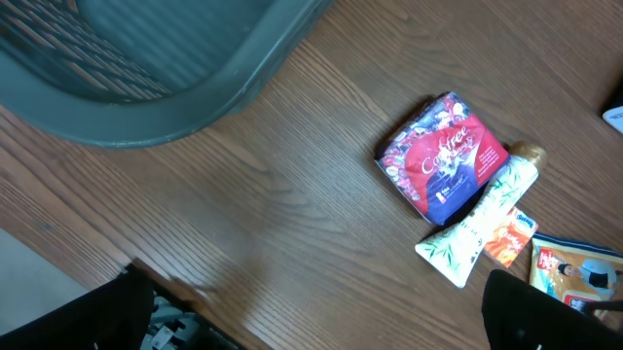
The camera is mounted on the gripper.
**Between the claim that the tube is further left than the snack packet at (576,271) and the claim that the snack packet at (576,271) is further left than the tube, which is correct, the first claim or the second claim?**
The first claim

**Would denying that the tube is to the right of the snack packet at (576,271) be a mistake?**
No

